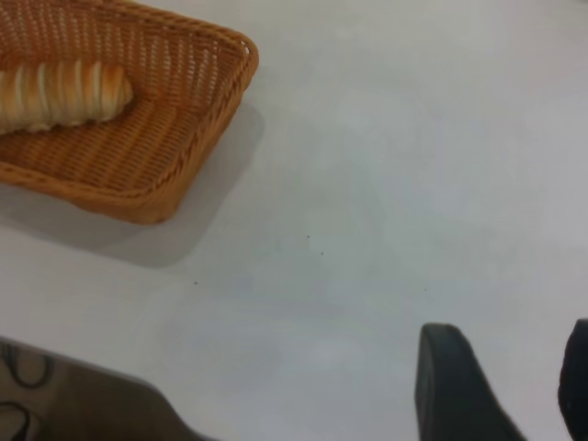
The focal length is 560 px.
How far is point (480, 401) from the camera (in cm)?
9.3
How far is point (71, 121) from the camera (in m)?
0.50
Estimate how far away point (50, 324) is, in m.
0.43
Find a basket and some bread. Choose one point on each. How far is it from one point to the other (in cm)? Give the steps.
Basket: at (127, 169), depth ~ 49.2 cm
Bread: at (43, 96), depth ~ 47.8 cm
Gap across the image ~ 9.0 cm
Depth gap = 49.2 - 47.8 = 1.4 cm
Total distance = sqrt(gap across the image**2 + depth gap**2) = sqrt(9.0**2 + 1.4**2) = 9.1 cm
